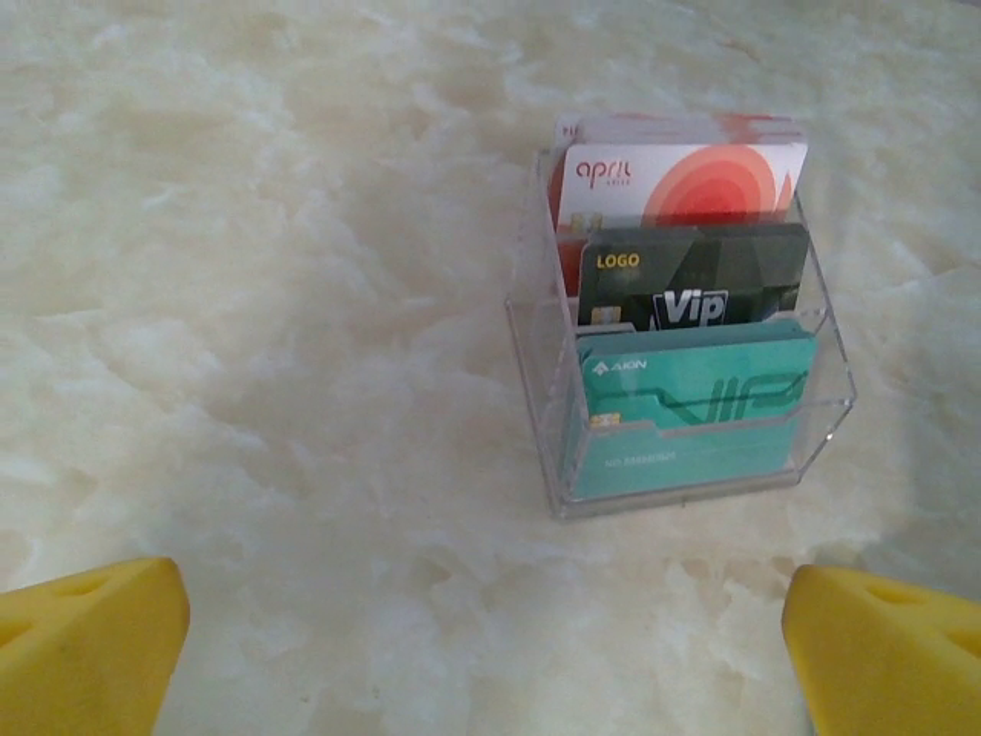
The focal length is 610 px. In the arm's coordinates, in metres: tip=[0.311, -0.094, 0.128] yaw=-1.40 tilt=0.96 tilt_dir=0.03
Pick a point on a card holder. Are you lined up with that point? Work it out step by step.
Card holder: at (655, 417)
Where the gripper would land, going straight down: (412, 644)
Gap right in the picture ≈ 0.075 m
Gap up in the picture ≈ 0.069 m
Picture right, in the arm's axes = (cos(yaw), sin(yaw)) = (cos(-1.40), sin(-1.40)) = (0.170, -0.985)
Picture up, in the arm's axes = (-sin(yaw), cos(yaw)) = (0.985, 0.170)
Move = gap right × picture right + gap up × picture up = 0.075 × (0.170, -0.985) + 0.069 × (0.985, 0.170) = (0.081, -0.062) m
Target = tip + move = (0.311, -0.094) + (0.081, -0.062) = (0.392, -0.156) m
Length of the move = √(0.081² + (-0.062)²) = 0.102 m
Lined up (within 0.02 m)? 0.102 ≥ 0.02, so no
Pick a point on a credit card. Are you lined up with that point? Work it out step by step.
Credit card: at (710, 275)
Where the gripper would land, going straight down: (412, 644)
Gap right in the picture ≈ 0.093 m
Gap up in the picture ≈ 0.117 m
Picture right, in the arm's axes = (cos(yaw), sin(yaw)) = (cos(-1.40), sin(-1.40)) = (0.170, -0.985)
Picture up, in the arm's axes = (-sin(yaw), cos(yaw)) = (0.985, 0.170)
Move = gap right × picture right + gap up × picture up = 0.093 × (0.170, -0.985) + 0.117 × (0.985, 0.170) = (0.131, -0.072) m
Target = tip + move = (0.311, -0.094) + (0.131, -0.072) = (0.442, -0.166) m
Length of the move = √(0.131² + (-0.072)²) = 0.149 m
Lined up (within 0.02 m)? 0.149 ≥ 0.02, so no
